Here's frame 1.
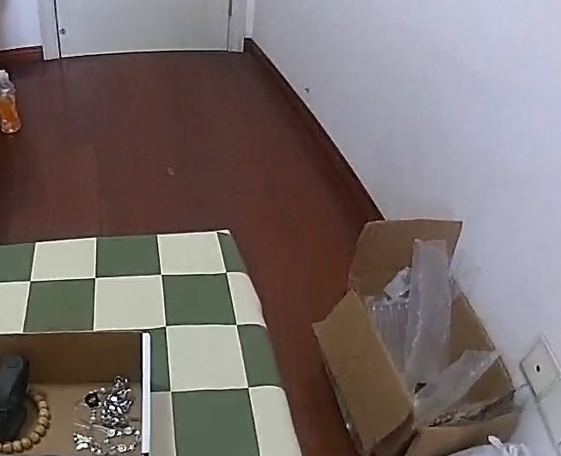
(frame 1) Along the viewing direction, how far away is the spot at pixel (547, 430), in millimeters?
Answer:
820 mm.
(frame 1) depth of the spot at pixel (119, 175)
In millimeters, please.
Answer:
1566 mm.
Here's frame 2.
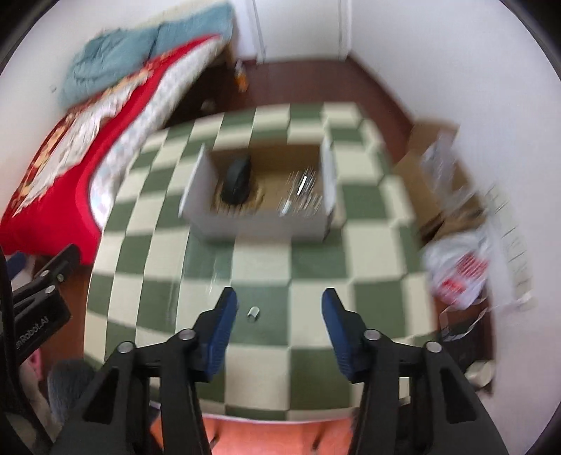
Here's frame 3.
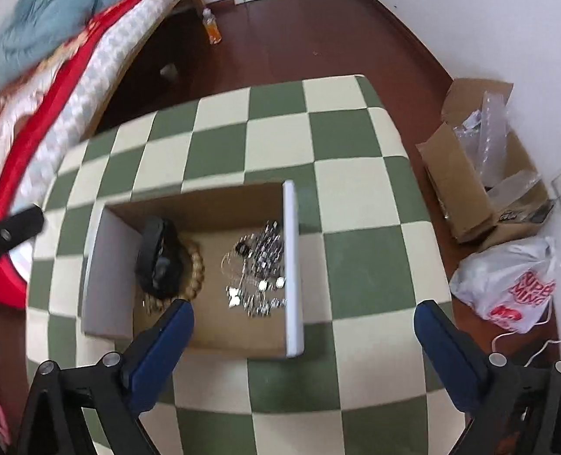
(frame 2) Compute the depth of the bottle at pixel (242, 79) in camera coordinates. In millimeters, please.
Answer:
1326 mm.
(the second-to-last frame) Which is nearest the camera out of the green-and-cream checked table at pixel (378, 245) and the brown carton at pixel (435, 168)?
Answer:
The green-and-cream checked table.
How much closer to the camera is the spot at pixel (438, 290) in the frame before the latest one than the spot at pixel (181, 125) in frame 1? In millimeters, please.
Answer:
1295 mm.
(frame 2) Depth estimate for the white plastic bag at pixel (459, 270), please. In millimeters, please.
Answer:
498 mm.
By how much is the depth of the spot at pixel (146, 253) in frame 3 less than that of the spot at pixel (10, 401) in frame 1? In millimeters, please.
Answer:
180 mm.
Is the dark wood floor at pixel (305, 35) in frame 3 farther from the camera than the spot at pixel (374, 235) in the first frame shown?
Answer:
Yes.
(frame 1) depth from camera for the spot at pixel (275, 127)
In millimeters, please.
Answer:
1965 mm.
